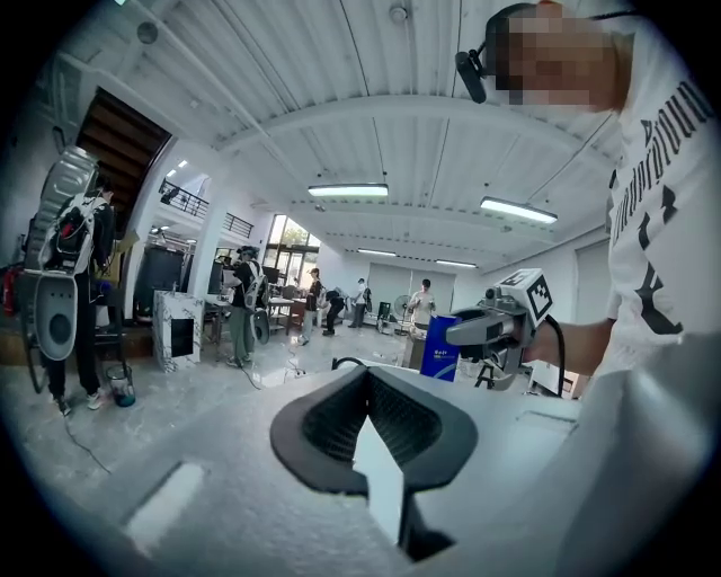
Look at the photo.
dist the spot at <247, 227> to the bottle near <439, 347>? Write numbers in words.
Six hundred seventy-five centimetres
I'd like to know how much farther the spot at <448, 202> is than the spot at <480, 147> from where the camera is. Write numbers in words.
One hundred eighteen centimetres
what is distance between the spot at <480, 147> and the spot at <248, 160>
Write numbers in words.
Three hundred eighteen centimetres
Is the spot at <290, 233> located more distant from the camera compared to the spot at <311, 372>?
Yes
Okay, how far behind the spot at <248, 160> does the spot at <381, 346> sit? Write numbers in words.
Two hundred fourteen centimetres
Please report the distance between the lens and the bottle near <439, 347>. Write numbers in words.
Twenty-two centimetres
From where this photo was taken, how far away is the spot at <247, 227>? Write numbers in words.
Five hundred twelve centimetres
What is the direct line distance between the spot at <311, 372> and the spot at <381, 346>? Write numbers in words.
Two hundred thirty-one centimetres
